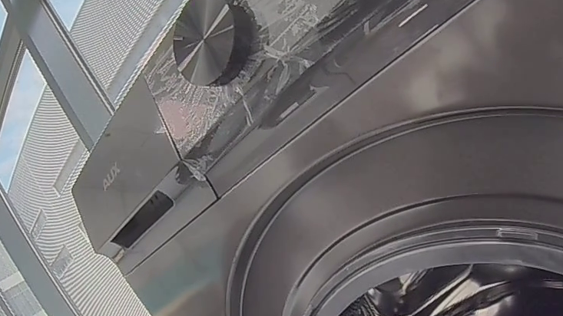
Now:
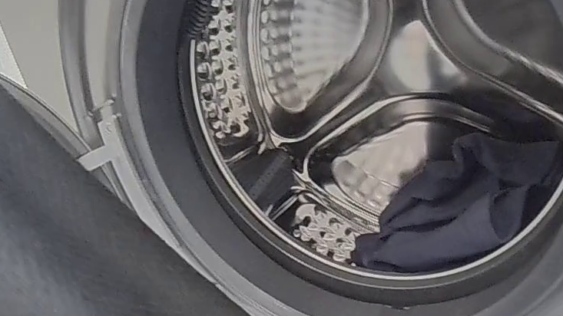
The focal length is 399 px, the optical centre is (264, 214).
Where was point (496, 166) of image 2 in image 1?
out of view
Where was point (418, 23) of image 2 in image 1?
hidden
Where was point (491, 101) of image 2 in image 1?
out of view
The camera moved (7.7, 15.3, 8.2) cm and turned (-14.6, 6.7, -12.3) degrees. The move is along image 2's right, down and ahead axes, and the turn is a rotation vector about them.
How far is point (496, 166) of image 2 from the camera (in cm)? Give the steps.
Same point in image 1: out of view, so can't triangulate
Estimated depth: about 32.9 cm
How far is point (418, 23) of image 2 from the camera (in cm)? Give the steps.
Same point in image 1: hidden, so can't triangulate
Estimated depth: about 39.4 cm
